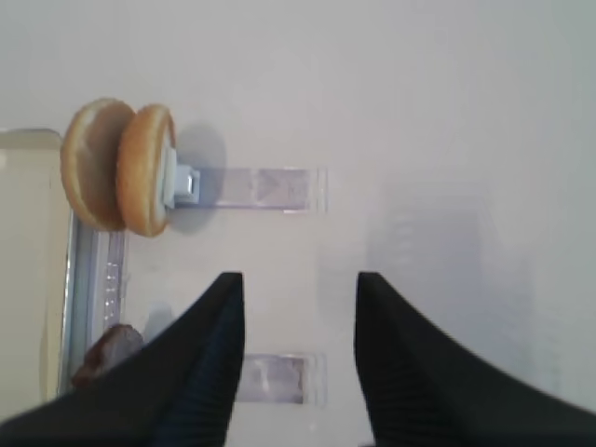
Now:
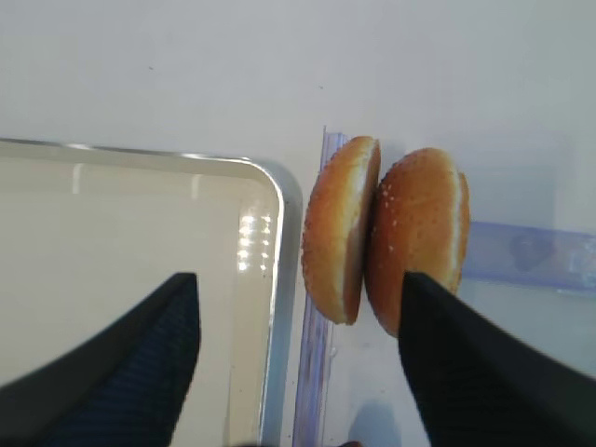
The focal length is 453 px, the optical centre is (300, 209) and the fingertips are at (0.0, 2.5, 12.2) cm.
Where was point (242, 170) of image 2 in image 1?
[50, 140]
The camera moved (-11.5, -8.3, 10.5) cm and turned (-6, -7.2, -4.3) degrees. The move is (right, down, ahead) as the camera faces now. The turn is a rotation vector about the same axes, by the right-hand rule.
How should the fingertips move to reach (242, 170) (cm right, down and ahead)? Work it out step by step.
Same point in image 1: (50, 140)
Lens distortion: small
Without the rotation = (50, 140) rotated by (6, 7.2, 4.3) degrees = (122, 80)
Shift in x = 122 - 242 = -120 px
Pixels from centre = 122 - 300 = -178 px
Depth = (focal length × move right - pixels from centre × move ahead) / shift = (453 × (-11.5) - (-178) × 10.5) / (-120) = (-5209.5 - (-1869)) / (-120) = -3340.5 / (-120) = 27.8 cm
Right of the camera = (x - centre x) × depth / focal length = (242 - 300) × 27.8 / 453 = -3.6 cm
Down from the camera = (y - centre y) × depth / focal length = (170 - 209) × 27.8 / 453 = -2.4 cm
Offset = (right, down, depth) - fingertips = (-3.6, -2.4, 27.8) - (0.0, 2.5, 12.2) = (-3.6, -4.9, 15.6) cm
Between the fingers? no
